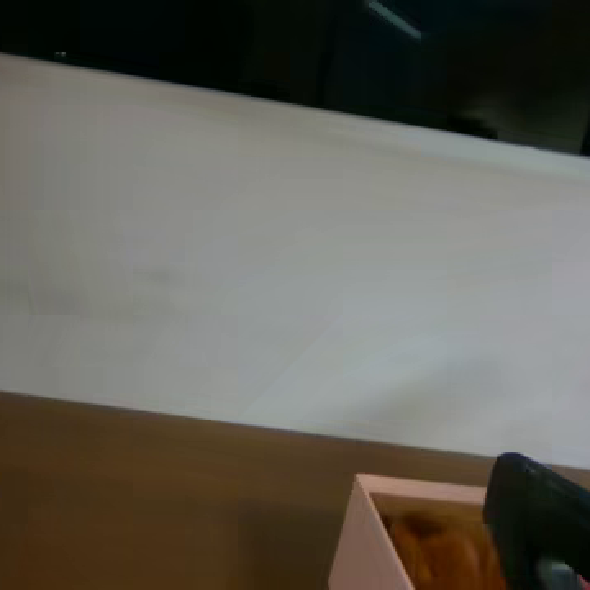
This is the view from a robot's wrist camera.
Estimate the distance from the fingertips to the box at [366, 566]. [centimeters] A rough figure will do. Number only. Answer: 32
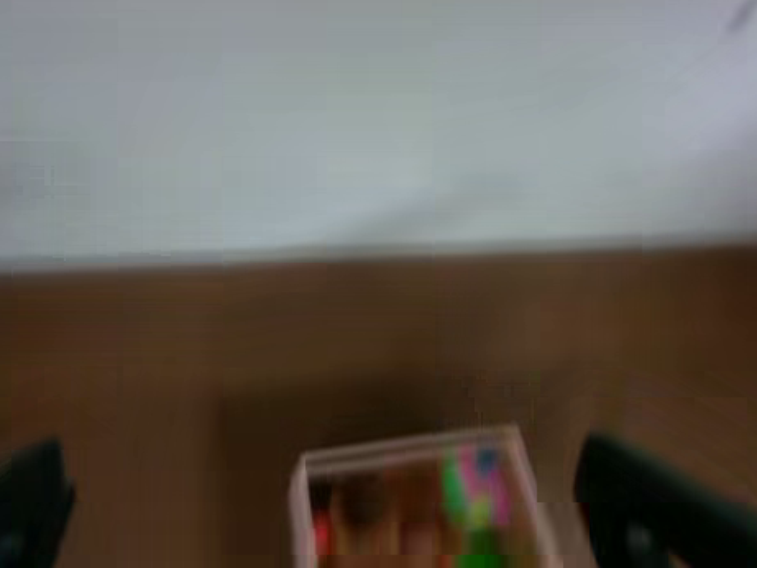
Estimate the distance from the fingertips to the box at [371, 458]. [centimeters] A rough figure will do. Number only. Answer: 36
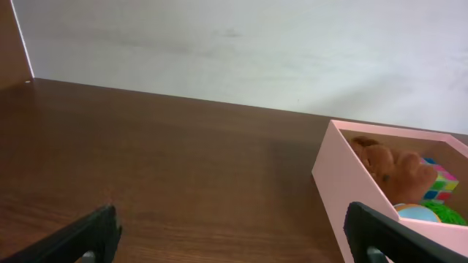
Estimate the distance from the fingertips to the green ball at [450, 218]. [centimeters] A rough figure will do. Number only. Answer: 36
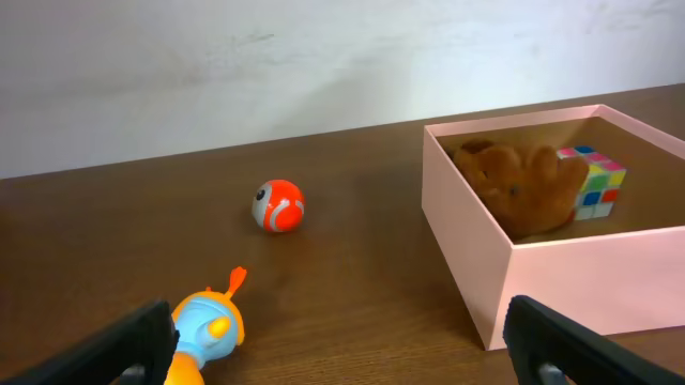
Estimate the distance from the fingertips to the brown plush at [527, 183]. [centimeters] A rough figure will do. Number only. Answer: 29
